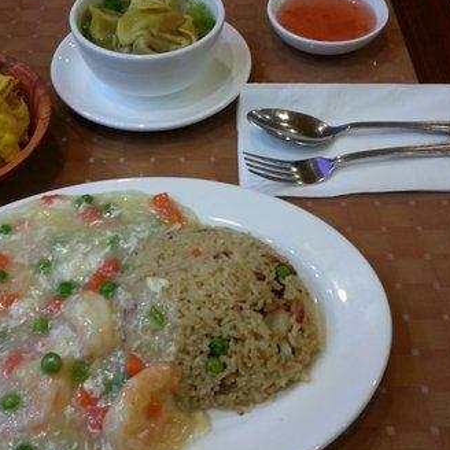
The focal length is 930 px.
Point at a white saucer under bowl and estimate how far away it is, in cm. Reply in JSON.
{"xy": [152, 107], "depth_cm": 68.7}
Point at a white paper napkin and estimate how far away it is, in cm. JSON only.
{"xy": [380, 109], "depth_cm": 68.1}
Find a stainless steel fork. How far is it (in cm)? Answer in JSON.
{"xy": [329, 165], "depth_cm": 64.6}
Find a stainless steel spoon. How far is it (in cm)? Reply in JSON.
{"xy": [324, 131], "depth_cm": 66.3}
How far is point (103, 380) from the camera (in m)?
0.534
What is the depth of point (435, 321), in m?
0.576
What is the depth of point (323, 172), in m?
0.644
